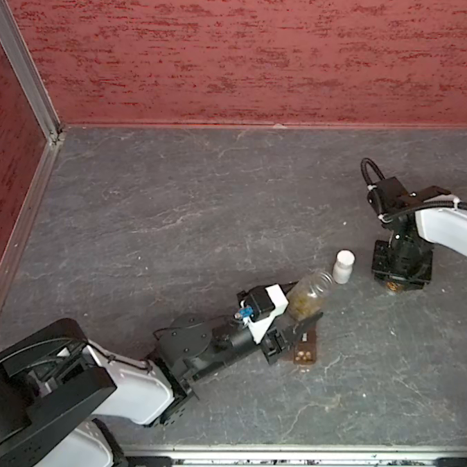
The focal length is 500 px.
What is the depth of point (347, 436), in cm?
80.7
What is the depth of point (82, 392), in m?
0.47
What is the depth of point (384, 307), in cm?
95.1
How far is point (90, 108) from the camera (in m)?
1.23
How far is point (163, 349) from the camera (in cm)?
63.3
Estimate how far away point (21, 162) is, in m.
1.15
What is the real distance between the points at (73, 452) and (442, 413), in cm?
57.6
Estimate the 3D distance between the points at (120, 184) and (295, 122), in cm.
45.1
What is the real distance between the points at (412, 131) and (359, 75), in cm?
21.7
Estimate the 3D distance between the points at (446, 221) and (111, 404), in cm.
46.7
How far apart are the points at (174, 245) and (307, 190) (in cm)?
31.5
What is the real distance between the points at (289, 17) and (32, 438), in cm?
84.1
